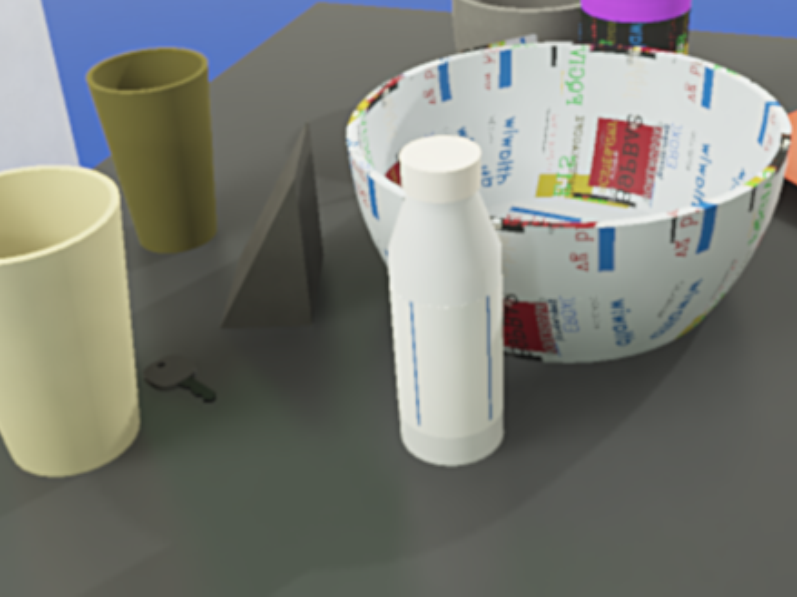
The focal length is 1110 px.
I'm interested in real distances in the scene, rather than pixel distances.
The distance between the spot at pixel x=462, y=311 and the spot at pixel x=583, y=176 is 25.1 cm.
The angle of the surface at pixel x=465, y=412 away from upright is 0 degrees.
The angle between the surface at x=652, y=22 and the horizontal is 89 degrees.
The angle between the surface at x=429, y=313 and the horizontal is 90 degrees.
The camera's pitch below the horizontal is 33 degrees.
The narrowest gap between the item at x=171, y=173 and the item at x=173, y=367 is 10.4 cm.
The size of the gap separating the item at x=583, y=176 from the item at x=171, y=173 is 8.7 cm.
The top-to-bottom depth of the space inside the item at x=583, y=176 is 8.5 cm.
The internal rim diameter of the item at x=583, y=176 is 20.4 cm.
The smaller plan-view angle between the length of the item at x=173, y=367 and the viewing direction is 44 degrees.
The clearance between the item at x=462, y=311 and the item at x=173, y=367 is 9.0 cm.
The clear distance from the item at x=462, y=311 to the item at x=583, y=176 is 1.2 cm.
